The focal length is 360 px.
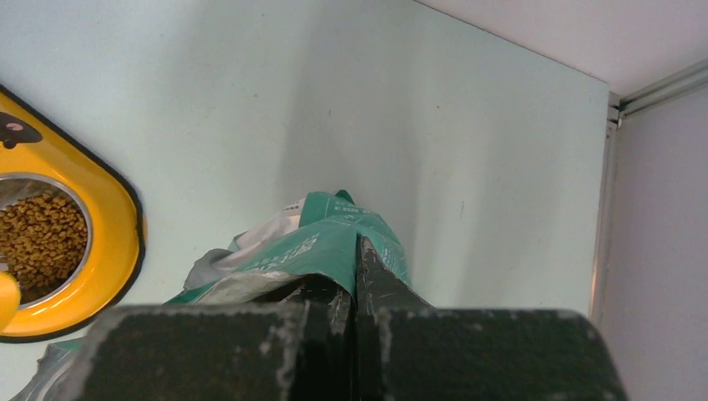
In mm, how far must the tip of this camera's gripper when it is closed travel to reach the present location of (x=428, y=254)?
386

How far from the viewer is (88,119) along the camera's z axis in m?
0.439

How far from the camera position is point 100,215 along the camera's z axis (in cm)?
38.9

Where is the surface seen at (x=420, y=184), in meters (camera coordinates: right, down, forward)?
(0.094, -0.026, 0.532)

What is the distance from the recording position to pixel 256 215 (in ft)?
1.536

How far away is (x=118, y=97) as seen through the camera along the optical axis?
451 millimetres

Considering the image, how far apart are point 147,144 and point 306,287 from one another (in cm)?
44.8

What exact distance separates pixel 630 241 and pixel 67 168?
82.6 centimetres

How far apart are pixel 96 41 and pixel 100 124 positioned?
0.366 feet

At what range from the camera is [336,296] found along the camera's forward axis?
3.34 inches

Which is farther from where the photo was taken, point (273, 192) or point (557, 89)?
point (557, 89)

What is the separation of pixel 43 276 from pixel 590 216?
0.767m

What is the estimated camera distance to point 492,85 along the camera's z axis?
0.593 metres

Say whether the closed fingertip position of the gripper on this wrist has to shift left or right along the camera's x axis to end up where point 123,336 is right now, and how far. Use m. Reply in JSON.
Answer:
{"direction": "left", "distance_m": 0.021}

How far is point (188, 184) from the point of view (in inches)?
17.88

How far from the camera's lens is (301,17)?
0.530 meters

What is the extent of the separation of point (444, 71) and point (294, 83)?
242mm

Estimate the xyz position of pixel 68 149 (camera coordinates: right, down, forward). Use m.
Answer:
(-0.338, -0.062, 0.416)

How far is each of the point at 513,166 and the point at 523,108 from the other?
0.107 m

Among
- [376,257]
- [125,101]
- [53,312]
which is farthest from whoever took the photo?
[125,101]

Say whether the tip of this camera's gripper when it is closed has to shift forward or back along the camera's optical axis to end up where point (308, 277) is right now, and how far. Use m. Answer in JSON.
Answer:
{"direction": "back", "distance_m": 0.051}

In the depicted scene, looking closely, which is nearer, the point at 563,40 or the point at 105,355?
the point at 105,355

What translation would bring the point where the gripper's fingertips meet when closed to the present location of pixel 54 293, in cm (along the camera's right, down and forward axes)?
(-30.8, 7.6, 21.3)

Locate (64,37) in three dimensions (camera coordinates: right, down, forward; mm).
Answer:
(-368, -207, 448)

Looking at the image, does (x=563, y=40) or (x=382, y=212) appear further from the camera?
(x=563, y=40)

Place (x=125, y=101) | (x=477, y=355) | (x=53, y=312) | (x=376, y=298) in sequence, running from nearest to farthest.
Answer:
(x=477, y=355), (x=376, y=298), (x=53, y=312), (x=125, y=101)

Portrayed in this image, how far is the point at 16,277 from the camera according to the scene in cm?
38.6
